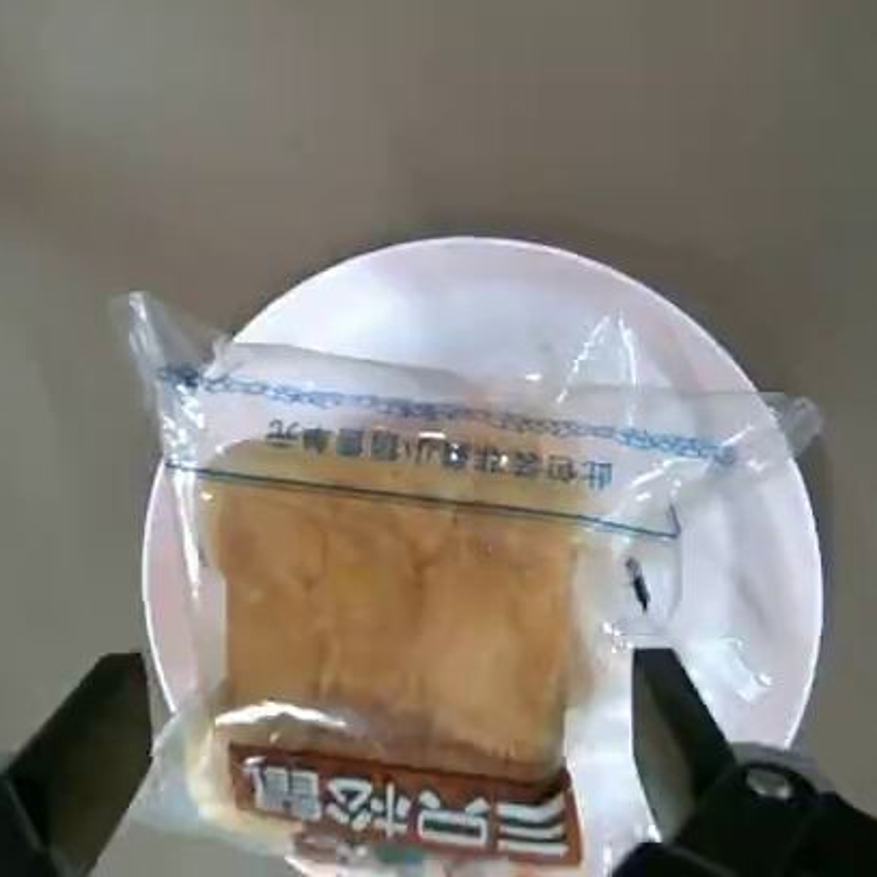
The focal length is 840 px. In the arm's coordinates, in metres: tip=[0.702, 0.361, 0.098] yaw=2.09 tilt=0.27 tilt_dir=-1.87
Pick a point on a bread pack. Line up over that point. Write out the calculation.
Bread pack: pixel (397, 617)
Where the gripper would land: (422, 628)
Gap right in the image ≈ -0.006 m
Gap up in the image ≈ 0.002 m
Image right, in the arm's axes = (cos(yaw), sin(yaw)) = (cos(2.09), sin(2.09)) = (-0.496, 0.868)
Image up, in the arm's axes = (-sin(yaw), cos(yaw)) = (-0.868, -0.496)
Move = gap right × image right + gap up × image up = -0.006 × (-0.496, 0.868) + 0.002 × (-0.868, -0.496) = (0.001, -0.006) m
Target = tip + move = (0.702, 0.361) + (0.001, -0.006) = (0.703, 0.355) m
Distance to move = √(0.001² + (-0.006)²) = 0.006 m
Lined up before the move (within 0.02 m)? 0.006 < 0.02, so yes
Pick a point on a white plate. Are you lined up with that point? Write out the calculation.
White plate: pixel (772, 587)
Where the gripper would land: (422, 628)
Gap right in the image ≈ 0.080 m
Gap up in the image ≈ 0.001 m
Image right, in the arm's axes = (cos(yaw), sin(yaw)) = (cos(2.09), sin(2.09)) = (-0.496, 0.868)
Image up, in the arm's axes = (-sin(yaw), cos(yaw)) = (-0.868, -0.496)
Move = gap right × image right + gap up × image up = 0.080 × (-0.496, 0.868) + 0.001 × (-0.868, -0.496) = (-0.041, 0.069) m
Target = tip + move = (0.702, 0.361) + (-0.041, 0.069) = (0.661, 0.430) m
Distance to move = √((-0.041)² + 0.069²) = 0.080 m
Lined up (within 0.02 m)? 0.080 ≥ 0.02, so no
